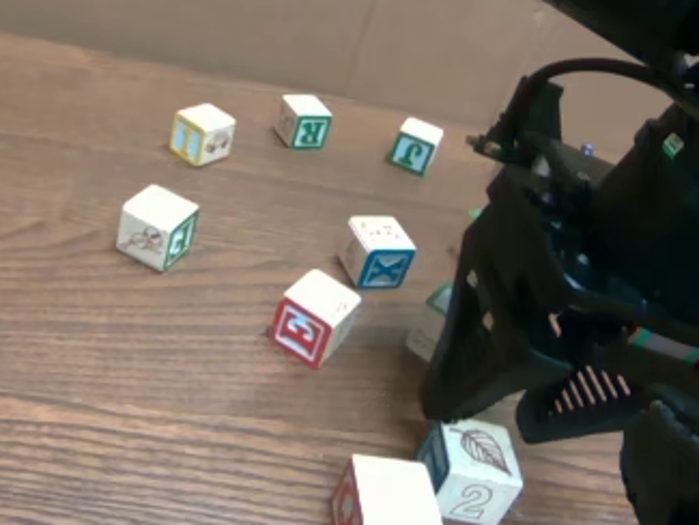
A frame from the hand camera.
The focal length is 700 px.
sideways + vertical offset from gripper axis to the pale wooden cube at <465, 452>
Right by 8.3 centimetres, down by 14.7 centimetres

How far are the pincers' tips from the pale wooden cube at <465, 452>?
21.2 centimetres

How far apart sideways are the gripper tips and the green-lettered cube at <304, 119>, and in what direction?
Right by 3.5 centimetres

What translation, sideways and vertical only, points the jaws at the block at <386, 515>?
Right by 4.6 centimetres, down by 14.2 centimetres

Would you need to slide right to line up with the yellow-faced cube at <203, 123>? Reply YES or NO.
NO

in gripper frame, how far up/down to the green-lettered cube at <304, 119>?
Down by 11.6 centimetres

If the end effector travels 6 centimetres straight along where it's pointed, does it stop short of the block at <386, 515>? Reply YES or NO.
YES

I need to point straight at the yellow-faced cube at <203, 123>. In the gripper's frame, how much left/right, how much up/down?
Left by 3.5 centimetres, down by 9.9 centimetres

